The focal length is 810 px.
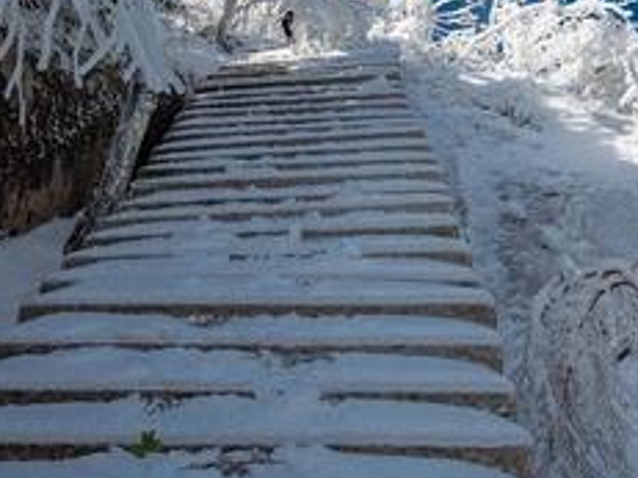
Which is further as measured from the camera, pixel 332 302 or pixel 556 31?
pixel 556 31

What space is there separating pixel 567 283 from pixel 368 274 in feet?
3.36

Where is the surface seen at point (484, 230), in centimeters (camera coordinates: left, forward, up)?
(-148, 705, 8)

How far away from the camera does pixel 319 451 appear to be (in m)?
2.81

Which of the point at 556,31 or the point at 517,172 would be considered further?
the point at 556,31

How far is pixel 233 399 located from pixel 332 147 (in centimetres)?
325

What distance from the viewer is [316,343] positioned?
3454 millimetres

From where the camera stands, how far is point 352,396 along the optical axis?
10.3 feet

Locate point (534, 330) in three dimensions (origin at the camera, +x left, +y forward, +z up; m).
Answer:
(-1.09, 4.01, -0.45)

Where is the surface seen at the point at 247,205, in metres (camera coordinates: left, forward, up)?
(0.44, 5.18, 0.22)

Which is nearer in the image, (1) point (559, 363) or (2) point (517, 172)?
(1) point (559, 363)

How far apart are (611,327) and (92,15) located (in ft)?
10.5

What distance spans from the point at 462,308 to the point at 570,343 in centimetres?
62

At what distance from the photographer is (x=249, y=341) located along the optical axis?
3.50 meters

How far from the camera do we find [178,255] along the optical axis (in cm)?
454

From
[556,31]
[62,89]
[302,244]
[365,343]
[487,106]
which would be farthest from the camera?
[556,31]

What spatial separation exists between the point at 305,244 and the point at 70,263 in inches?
52.5

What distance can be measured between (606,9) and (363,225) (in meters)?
7.22

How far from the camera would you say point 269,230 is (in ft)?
15.7

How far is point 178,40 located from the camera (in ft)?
28.0

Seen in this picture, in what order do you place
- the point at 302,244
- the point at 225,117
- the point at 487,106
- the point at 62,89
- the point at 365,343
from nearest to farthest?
the point at 365,343, the point at 302,244, the point at 62,89, the point at 225,117, the point at 487,106

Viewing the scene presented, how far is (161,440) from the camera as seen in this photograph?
2.90m

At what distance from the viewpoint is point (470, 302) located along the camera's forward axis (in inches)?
142
